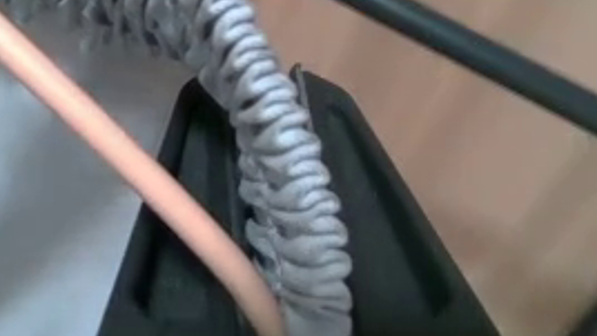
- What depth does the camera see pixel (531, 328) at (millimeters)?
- 850 mm
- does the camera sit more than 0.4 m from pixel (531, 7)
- yep
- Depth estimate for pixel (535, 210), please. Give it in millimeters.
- 781 mm
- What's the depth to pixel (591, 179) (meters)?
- 0.754 m
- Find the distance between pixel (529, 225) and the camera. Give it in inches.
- 31.1 in
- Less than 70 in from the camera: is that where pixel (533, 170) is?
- yep
